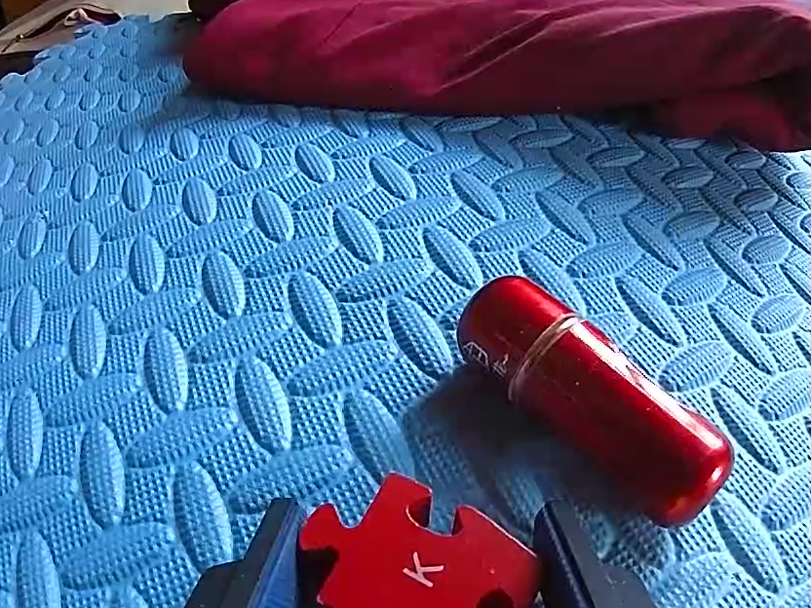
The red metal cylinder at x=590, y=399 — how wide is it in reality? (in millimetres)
23 mm
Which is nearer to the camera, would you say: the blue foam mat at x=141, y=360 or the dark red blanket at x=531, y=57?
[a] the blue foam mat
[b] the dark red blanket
[a]
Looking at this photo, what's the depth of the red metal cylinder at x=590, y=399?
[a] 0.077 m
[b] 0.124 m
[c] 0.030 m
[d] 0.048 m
[b]
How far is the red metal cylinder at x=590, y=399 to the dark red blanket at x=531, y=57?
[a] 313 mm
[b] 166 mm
[b]
